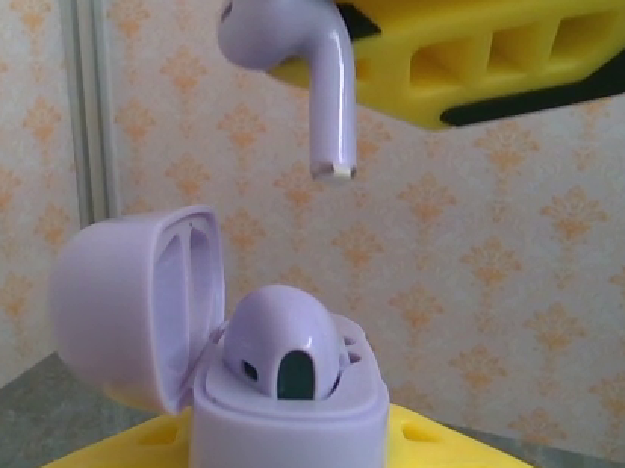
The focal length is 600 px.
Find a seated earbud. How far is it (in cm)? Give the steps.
Position in the image: (282, 340)
Endpoints: (224, 342), (342, 342)
Size in the image = 342 - 224 = 118 px
True size ≈ 1.2 cm
Depth = focal length * true size / size in the image = 600 * 1.2 / 118 = 6.1 cm
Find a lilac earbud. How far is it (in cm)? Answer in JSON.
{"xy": [273, 20], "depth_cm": 7.6}
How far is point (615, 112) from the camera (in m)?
0.539
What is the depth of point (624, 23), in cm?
9.2
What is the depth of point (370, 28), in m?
0.086
